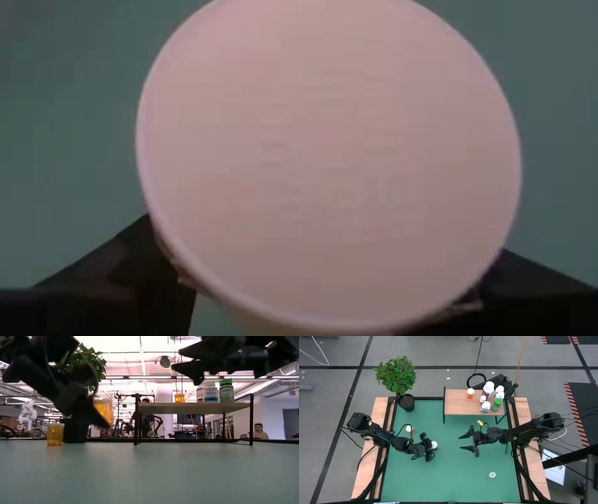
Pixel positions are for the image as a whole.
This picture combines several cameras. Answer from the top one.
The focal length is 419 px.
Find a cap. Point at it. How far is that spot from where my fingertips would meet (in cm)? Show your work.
Where the fingertips would meet: at (281, 204), depth ≈ 11.0 cm
Cap: at (329, 147), depth ≈ 5.7 cm
Ahead = object depth - fingertip depth = 5.7 - 11.0 = -5.3 cm
Right of the fingertips ≈ 0.2 cm
Down from the fingertips ≈ -1.7 cm
Straight-line distance = √(ahead² + right² + down²) = √((-5.3)² + 0.2² + (-1.7)²) = 5.6 cm
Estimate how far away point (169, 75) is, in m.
0.062
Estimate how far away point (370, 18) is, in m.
0.066
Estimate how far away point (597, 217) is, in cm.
15.2
